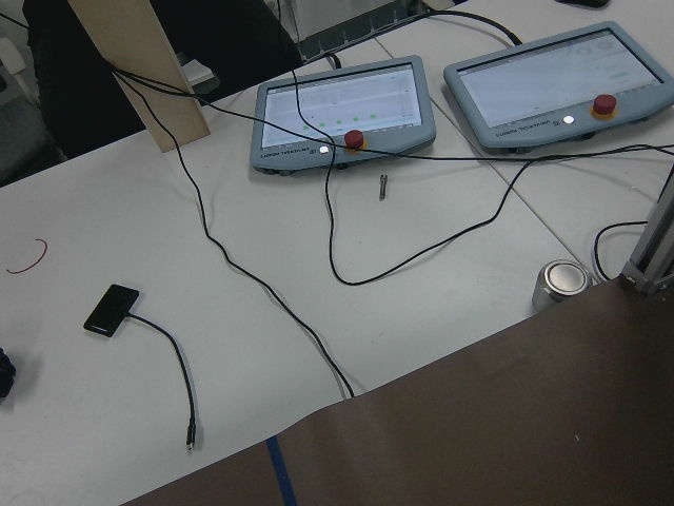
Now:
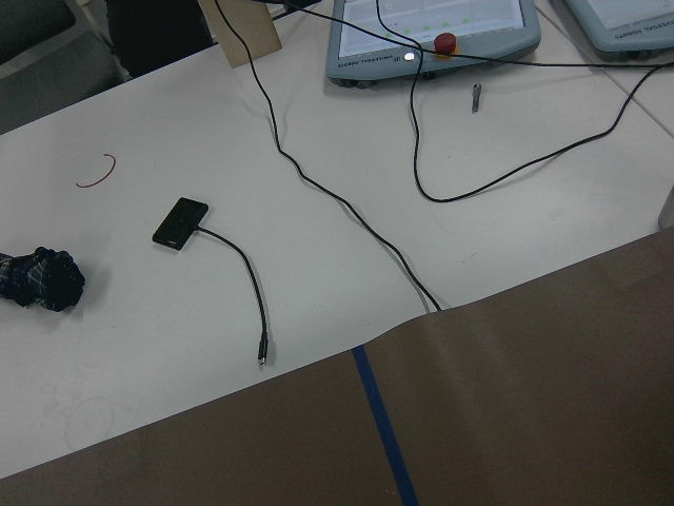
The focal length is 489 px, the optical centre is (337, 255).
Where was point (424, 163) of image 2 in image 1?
[338, 248]
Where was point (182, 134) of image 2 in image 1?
[114, 219]
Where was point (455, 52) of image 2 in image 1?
[363, 147]
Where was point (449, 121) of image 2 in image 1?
[360, 208]
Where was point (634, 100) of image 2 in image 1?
[513, 190]
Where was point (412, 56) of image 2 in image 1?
[326, 149]
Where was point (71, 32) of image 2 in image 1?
[3, 95]
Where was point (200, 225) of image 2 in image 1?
[131, 311]
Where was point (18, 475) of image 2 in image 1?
out of view
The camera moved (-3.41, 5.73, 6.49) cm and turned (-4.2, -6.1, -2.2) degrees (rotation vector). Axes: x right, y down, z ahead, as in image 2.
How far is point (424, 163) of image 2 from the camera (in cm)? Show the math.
In image 1: (338, 248)
Lens distortion: small
Corrected for the turn = (338, 248) rotated by (4.2, 6.1, 2.2) degrees = (391, 213)
Parallax in y = 213 - 163 = 50 px
Pixels from centre = 213 - 255 = -42 px
Depth = (focal length * move down - pixels from centre * move ahead) / parallax = (489 * 5.73 - (-42) * 6.49) / 50 = (2801.97 - (-272.58)) / 50 = 3074.55 / 50 = 61.5 cm
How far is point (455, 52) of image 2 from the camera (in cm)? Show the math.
In image 1: (363, 147)
Lens distortion: small
Corrected for the turn = (363, 147) rotated by (4.2, 6.1, 2.2) degrees = (422, 109)
Parallax in y = 109 - 52 = 57 px
Pixels from centre = 109 - 255 = -146 px
Depth = (focal length * move down - pixels from centre * move ahead) / parallax = (489 * 5.73 - (-146) * 6.49) / 57 = (2801.97 - (-947.54)) / 57 = 3749.51 / 57 = 65.8 cm
